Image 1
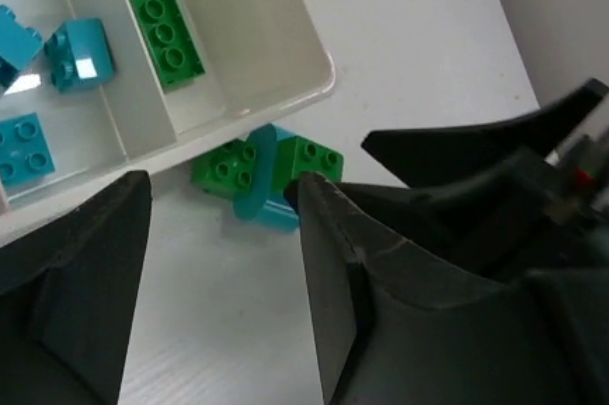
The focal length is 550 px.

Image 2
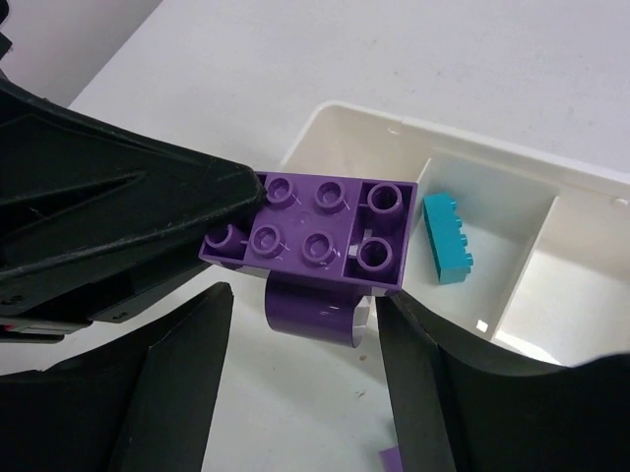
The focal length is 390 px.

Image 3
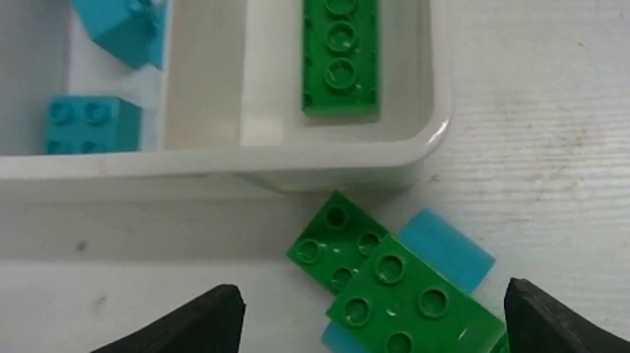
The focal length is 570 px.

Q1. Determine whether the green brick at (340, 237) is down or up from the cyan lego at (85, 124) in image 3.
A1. down

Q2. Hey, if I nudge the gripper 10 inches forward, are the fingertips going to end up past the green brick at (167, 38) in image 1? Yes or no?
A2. yes

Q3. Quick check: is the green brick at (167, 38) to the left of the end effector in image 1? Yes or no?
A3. yes

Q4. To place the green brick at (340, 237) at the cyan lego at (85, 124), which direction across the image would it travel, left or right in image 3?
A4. left

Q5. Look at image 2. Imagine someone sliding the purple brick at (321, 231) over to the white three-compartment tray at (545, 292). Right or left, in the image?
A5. right

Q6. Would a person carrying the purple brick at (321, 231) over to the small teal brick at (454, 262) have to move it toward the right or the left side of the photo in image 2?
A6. right

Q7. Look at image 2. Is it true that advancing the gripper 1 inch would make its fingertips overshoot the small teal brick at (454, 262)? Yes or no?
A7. no

